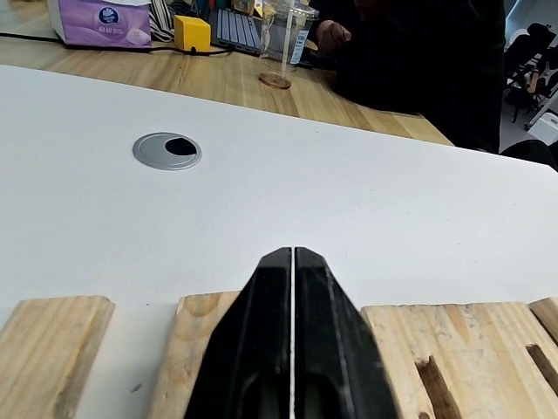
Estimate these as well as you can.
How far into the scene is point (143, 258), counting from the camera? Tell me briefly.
The camera is 17.4 cm from point (143, 258).
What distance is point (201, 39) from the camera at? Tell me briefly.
Somewhere near 49.1 cm.
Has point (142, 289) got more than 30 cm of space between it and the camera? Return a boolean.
false
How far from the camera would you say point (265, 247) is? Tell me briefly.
20.7 cm or so.
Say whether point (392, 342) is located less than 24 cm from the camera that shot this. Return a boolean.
true
